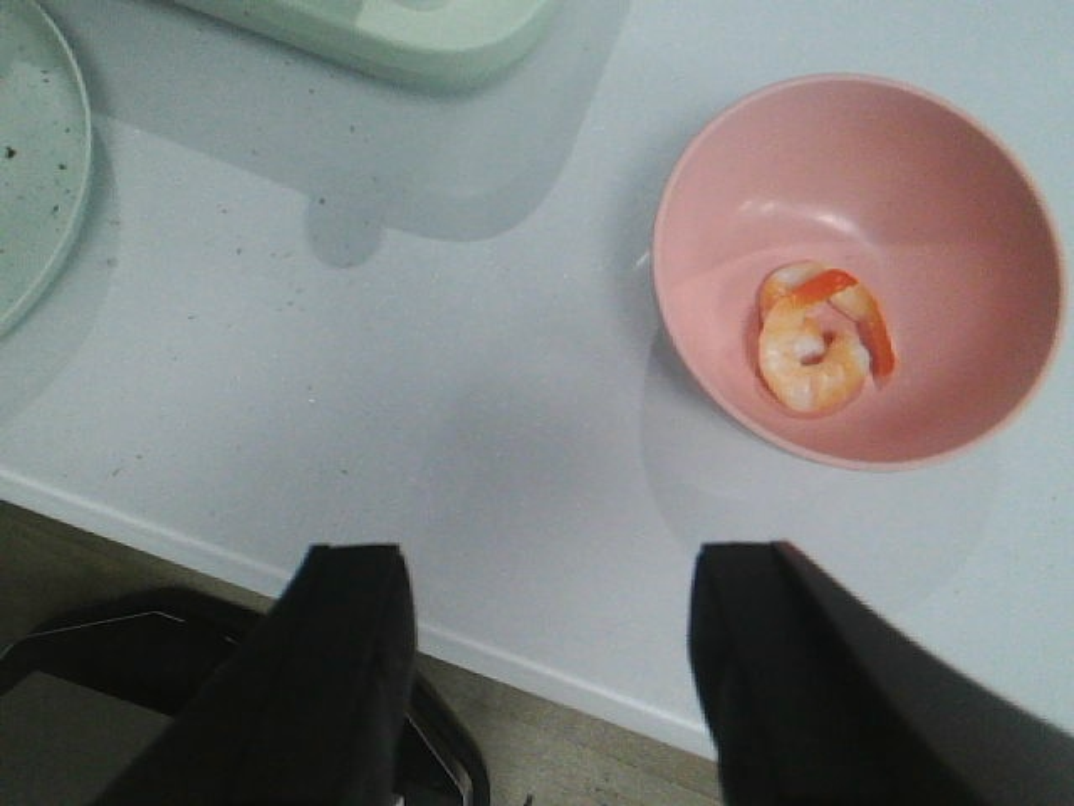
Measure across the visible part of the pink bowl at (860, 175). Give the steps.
Actual size ≈ 13.3 cm
Edge pixels: (670, 178), (1045, 365)
Size in the image = √((1045 - 670)² + (365 - 178)²) = 419 px
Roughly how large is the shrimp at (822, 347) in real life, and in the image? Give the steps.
Actual size ≈ 5.6 cm
Edge pixels: (795, 264), (841, 405)
Size in the image = √((841 - 795)² + (405 - 264)²) = 148 px
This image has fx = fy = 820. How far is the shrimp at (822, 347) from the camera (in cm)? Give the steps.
Depth = focal length · actual size / size in the image = 820 · 5.6 / 148 = 31.0 cm
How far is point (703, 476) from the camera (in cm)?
31.1
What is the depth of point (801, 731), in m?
0.08
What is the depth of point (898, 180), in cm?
30.2
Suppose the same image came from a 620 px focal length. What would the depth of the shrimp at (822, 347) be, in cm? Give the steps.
Depth = focal length · actual size / size in the image = 620 · 5.6 / 148 = 23.5 cm
